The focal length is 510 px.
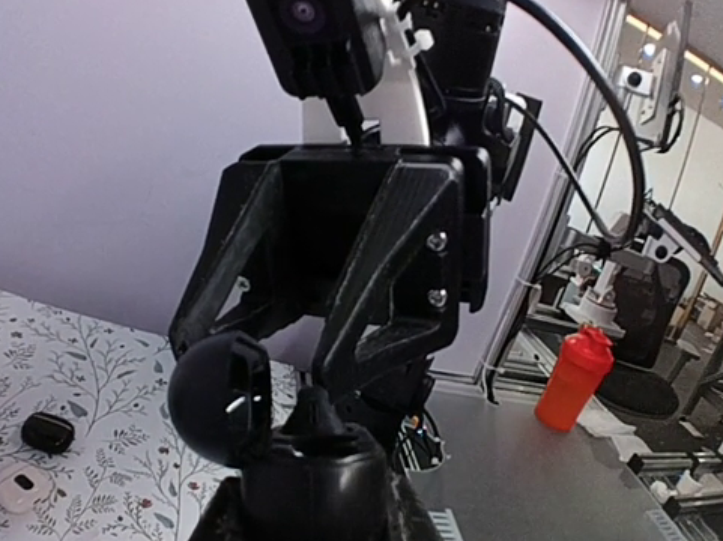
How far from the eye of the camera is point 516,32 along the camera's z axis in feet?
2.21

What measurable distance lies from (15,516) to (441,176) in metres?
0.44

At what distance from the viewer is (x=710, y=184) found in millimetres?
3853

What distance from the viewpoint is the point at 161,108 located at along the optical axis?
2.111 ft

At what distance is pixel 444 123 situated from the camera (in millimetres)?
247

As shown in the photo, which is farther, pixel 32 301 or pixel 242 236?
pixel 32 301

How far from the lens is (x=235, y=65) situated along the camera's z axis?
2.097ft

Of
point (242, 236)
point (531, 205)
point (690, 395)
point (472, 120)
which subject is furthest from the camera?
point (690, 395)

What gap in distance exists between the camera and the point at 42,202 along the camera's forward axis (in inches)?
25.98

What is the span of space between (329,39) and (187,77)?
1.872ft

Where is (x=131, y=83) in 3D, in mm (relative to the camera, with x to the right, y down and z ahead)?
(-315, -258, 624)

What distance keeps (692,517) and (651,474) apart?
10.6 cm

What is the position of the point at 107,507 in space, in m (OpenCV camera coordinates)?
(-0.225, 0.221, 0.394)

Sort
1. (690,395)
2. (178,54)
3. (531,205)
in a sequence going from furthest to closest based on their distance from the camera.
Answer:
(690,395), (531,205), (178,54)

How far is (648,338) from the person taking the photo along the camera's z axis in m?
2.20

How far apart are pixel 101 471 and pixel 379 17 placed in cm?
47.0

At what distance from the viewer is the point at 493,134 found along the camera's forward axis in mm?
297

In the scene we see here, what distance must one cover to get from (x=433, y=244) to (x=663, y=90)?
64.5 cm

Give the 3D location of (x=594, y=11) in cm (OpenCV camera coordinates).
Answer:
(37.3, -39.5, 67.5)

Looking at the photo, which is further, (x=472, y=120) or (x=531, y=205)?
(x=531, y=205)

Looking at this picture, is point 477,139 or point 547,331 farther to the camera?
point 547,331

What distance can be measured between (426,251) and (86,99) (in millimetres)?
655

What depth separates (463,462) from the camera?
0.64m
